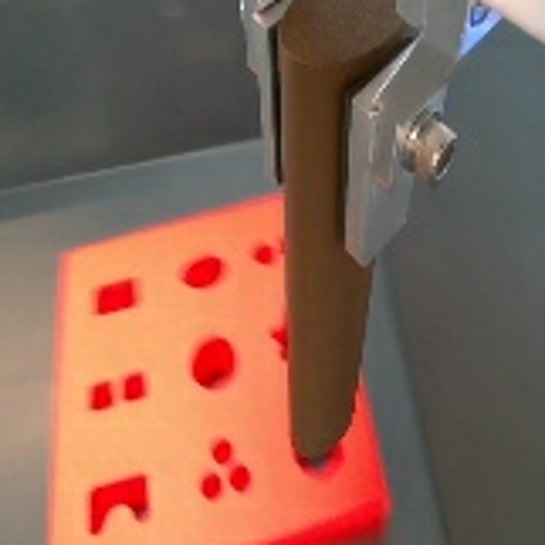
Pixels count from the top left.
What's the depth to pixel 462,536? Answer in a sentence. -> In this image, the depth of pixel 462,536 is roughly 0.368 m.
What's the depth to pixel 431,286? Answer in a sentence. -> In this image, the depth of pixel 431,286 is roughly 0.444 m.
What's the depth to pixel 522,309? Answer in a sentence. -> In this image, the depth of pixel 522,309 is roughly 0.365 m.
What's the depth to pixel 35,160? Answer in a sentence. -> In this image, the depth of pixel 35,160 is roughly 0.586 m.
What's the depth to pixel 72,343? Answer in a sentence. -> In this image, the depth of pixel 72,343 is roughly 0.438 m.
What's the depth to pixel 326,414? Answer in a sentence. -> In this image, the depth of pixel 326,414 is roughly 0.197 m.
